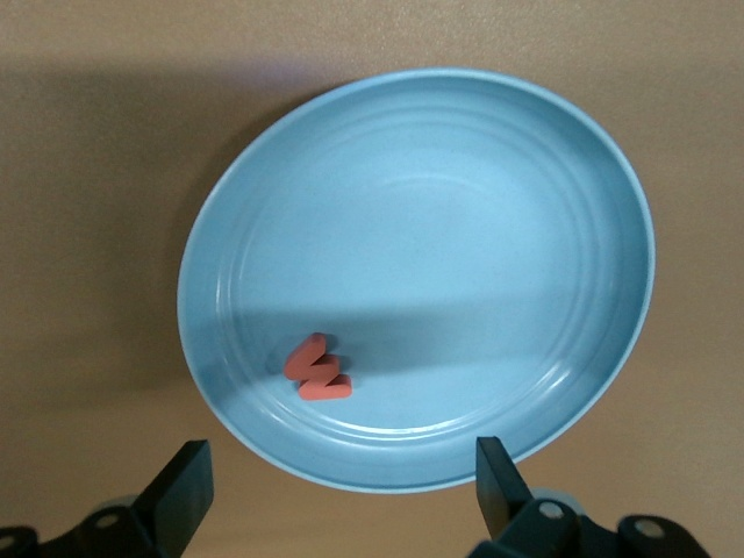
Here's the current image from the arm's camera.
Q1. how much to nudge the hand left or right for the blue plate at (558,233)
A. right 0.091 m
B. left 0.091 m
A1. A.

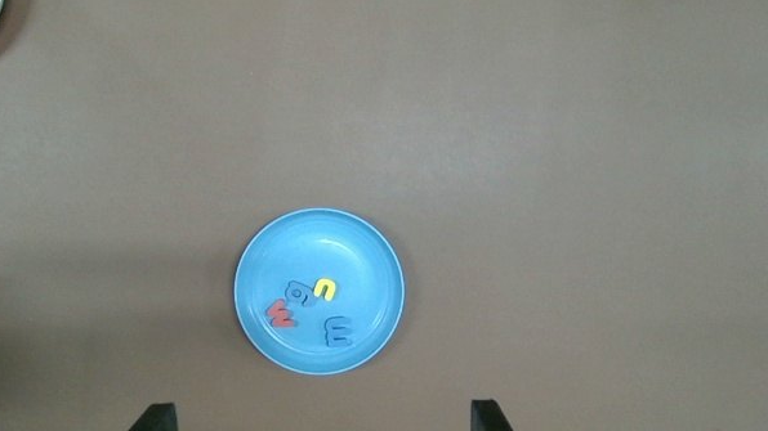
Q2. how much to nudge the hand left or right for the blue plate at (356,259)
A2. Right 0.013 m

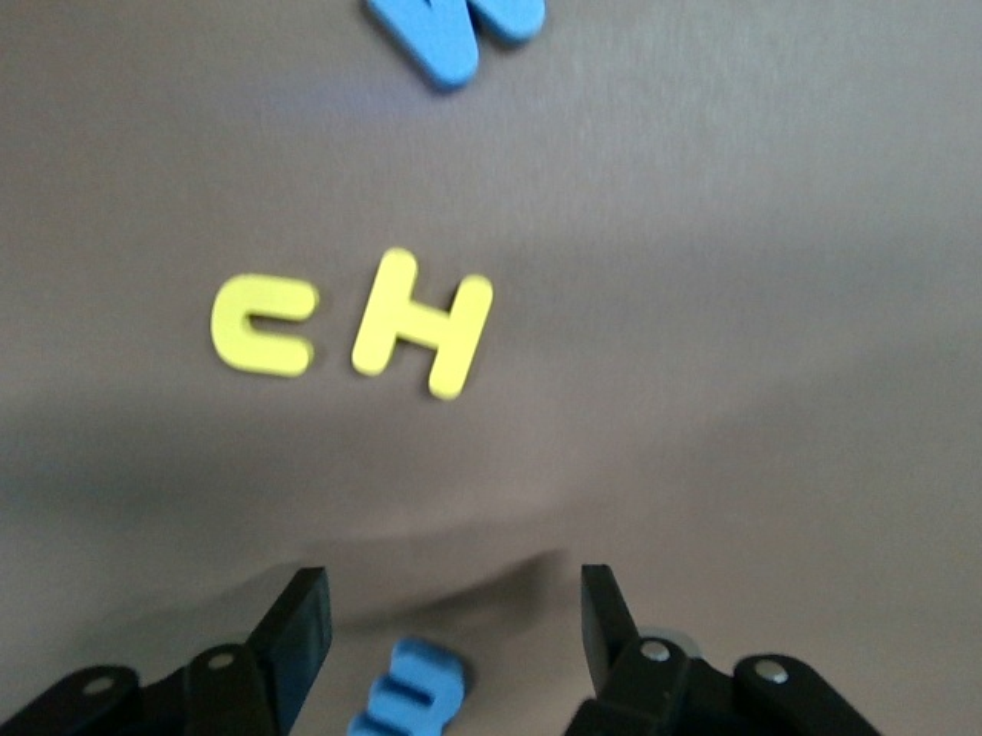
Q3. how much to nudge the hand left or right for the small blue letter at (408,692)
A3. Left 0.014 m

